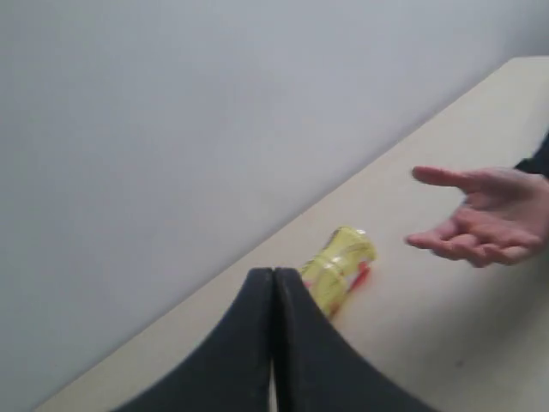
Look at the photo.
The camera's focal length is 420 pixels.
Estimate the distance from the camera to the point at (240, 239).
73.3 centimetres
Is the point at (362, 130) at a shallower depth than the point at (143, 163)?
no
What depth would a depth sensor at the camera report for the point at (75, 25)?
54.2 centimetres
